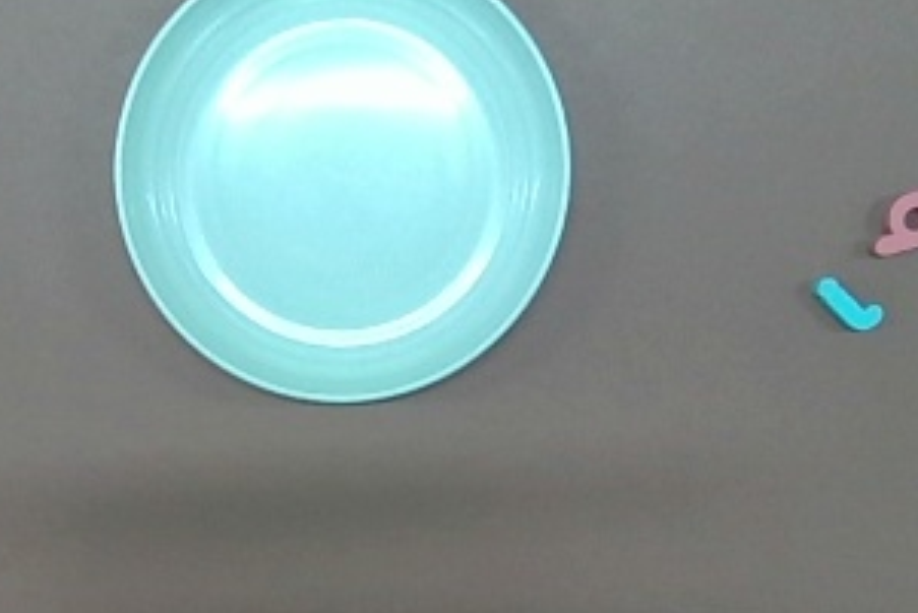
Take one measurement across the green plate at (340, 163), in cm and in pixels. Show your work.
Real span ~ 19.6 cm
Edge pixels: (117, 170), (568, 170)
Span in pixels = 568 - 117 = 451 px
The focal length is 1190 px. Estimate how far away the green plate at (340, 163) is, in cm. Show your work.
Depth = focal length * real span / span in pixels = 1190 * 19.6 / 451 = 51.7 cm
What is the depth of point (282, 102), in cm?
52.4
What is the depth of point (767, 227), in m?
0.54
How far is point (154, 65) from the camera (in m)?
0.51
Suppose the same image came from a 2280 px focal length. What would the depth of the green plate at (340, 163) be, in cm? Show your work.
Depth = focal length * real span / span in pixels = 2280 * 19.6 / 451 = 99.1 cm
